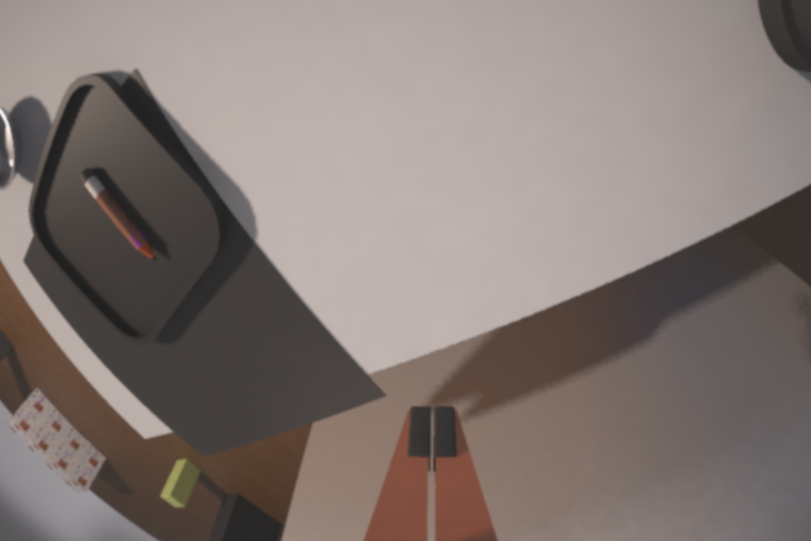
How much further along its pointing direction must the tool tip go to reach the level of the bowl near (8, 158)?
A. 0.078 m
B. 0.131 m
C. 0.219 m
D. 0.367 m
B
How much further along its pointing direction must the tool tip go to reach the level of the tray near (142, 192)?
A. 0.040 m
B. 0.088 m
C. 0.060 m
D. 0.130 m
D
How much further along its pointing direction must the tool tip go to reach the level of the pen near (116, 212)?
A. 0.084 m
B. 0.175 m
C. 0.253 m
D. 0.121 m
D
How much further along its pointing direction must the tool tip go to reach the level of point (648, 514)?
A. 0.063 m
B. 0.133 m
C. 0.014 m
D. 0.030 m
A
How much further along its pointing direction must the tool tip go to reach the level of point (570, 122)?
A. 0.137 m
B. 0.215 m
A
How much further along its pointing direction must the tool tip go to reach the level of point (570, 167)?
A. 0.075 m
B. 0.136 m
B
